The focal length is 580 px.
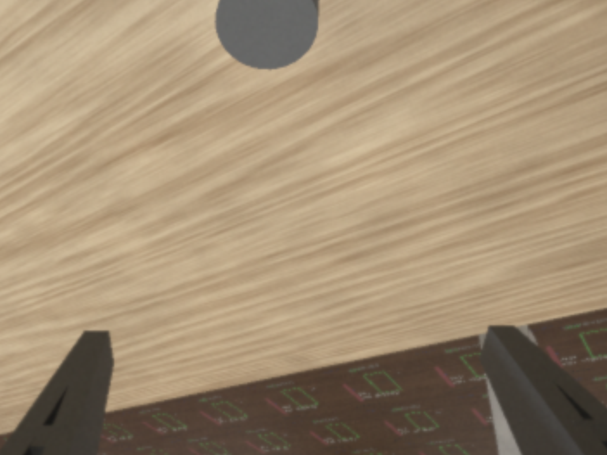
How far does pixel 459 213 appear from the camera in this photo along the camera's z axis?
0.28 meters

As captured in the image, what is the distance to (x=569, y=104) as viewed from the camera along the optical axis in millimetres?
230

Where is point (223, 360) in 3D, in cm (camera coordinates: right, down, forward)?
(-5.7, 9.3, 39.8)

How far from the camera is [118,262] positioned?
1.039ft

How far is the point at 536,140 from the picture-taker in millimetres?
243

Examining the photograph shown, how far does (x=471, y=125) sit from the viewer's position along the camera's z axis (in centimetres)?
23.8

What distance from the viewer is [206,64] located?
219mm

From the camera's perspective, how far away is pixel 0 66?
0.22m

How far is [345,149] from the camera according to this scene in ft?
0.82

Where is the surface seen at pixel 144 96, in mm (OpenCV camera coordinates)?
(-66, -54, 230)

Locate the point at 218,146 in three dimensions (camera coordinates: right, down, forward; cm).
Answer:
(-3.8, -3.6, 24.9)

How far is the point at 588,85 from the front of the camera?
223 mm
